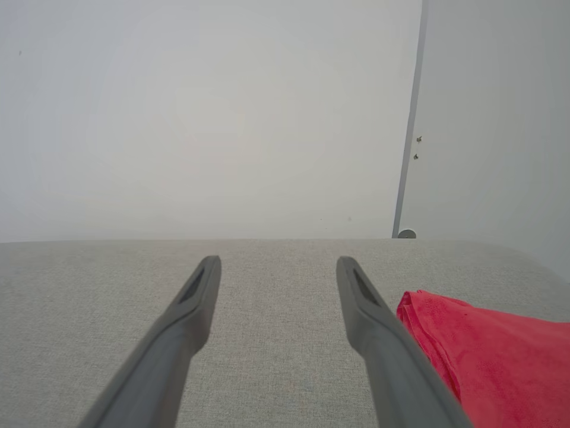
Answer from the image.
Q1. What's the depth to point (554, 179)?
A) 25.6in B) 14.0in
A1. A) 25.6in

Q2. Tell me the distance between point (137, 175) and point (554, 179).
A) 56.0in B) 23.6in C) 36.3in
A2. C) 36.3in

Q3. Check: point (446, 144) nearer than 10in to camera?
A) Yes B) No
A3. B) No

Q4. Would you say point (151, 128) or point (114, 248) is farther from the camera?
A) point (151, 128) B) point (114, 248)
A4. A) point (151, 128)

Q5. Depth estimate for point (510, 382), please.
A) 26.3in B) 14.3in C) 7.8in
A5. C) 7.8in

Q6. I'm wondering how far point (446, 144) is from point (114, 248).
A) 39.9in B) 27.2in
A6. B) 27.2in

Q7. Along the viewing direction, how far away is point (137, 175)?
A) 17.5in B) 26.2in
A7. B) 26.2in

